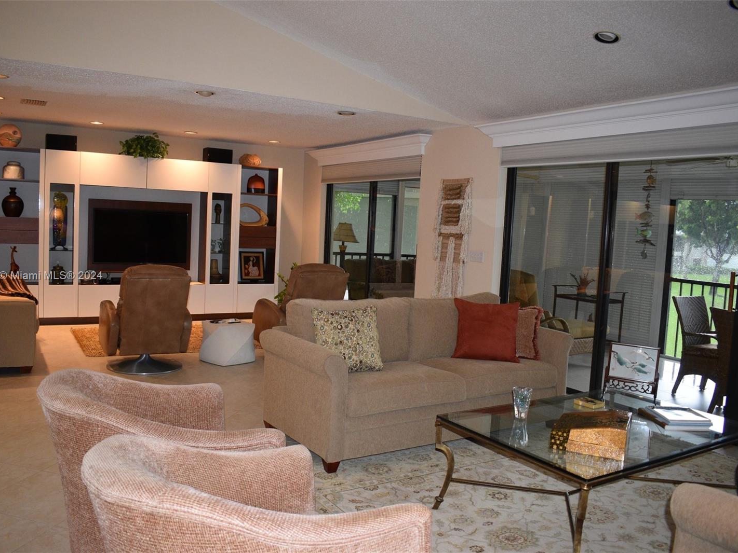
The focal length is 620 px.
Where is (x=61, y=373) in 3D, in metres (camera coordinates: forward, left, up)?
(2.00, 1.01, -0.32)

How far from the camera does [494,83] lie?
192 inches

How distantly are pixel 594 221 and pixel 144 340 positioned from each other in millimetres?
3988

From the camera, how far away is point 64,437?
1.77 metres

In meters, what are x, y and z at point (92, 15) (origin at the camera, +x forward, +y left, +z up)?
(4.31, 1.96, 1.85)

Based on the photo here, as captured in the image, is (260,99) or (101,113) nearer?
(260,99)

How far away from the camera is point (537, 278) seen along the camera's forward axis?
5.83m

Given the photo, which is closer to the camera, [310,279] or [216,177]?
[310,279]

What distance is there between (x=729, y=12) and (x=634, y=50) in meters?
0.64

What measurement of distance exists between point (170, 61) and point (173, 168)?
3551mm

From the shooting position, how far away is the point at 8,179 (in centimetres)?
715

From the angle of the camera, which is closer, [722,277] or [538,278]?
[722,277]

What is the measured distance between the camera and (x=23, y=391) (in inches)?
184

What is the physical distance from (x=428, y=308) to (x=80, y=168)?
515 centimetres

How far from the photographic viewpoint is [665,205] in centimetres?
483

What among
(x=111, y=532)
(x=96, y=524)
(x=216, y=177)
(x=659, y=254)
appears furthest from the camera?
(x=216, y=177)

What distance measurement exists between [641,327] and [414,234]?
2968mm

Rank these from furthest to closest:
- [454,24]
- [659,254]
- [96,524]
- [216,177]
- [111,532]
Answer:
[216,177] → [659,254] → [454,24] → [96,524] → [111,532]

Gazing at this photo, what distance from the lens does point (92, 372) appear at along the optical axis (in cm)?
222

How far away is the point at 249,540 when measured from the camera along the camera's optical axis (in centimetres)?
121

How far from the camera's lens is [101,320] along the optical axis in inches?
218

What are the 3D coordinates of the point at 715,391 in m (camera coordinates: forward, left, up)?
(4.52, -2.50, -0.83)

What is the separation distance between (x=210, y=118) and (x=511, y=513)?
16.9 feet
